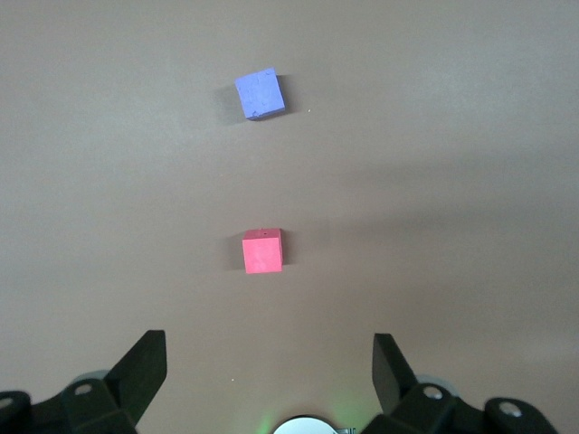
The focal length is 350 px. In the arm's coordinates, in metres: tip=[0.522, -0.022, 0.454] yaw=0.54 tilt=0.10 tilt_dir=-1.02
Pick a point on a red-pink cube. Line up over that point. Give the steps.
Red-pink cube: at (262, 243)
Spot straight below the gripper: (286, 208)
Offset right in the picture ≈ -0.038 m
Offset up in the picture ≈ -0.048 m
Picture right, in the arm's axes = (cos(yaw), sin(yaw)) = (cos(0.54), sin(0.54)) = (0.858, 0.514)
Picture up, in the arm's axes = (-sin(yaw), cos(yaw)) = (-0.514, 0.858)
Move = offset right * picture right + offset up * picture up = -0.038 * (0.858, 0.514) + (-0.048) * (-0.514, 0.858) = (-0.008, -0.061) m
Goal = tip + move = (0.522, -0.022) + (-0.008, -0.061) = (0.514, -0.083) m
Distance to move = sqrt((-0.008)^2 + (-0.061)^2) = 0.062 m
Lined up already (within 0.02 m)? 0.062 >= 0.02, so no
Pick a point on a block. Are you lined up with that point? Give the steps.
Block: at (258, 88)
Spot straight below the gripper: (286, 208)
Offset right in the picture ≈ -0.037 m
Offset up in the picture ≈ 0.191 m
Picture right, in the arm's axes = (cos(yaw), sin(yaw)) = (cos(0.54), sin(0.54)) = (0.858, 0.514)
Picture up, in the arm's axes = (-sin(yaw), cos(yaw)) = (-0.514, 0.858)
Move = offset right * picture right + offset up * picture up = -0.037 * (0.858, 0.514) + 0.191 * (-0.514, 0.858) = (-0.130, 0.145) m
Goal = tip + move = (0.522, -0.022) + (-0.130, 0.145) = (0.392, 0.123) m
Distance to move = sqrt((-0.130)^2 + 0.145^2) = 0.195 m
Lined up (within 0.02 m)? 0.195 >= 0.02, so no
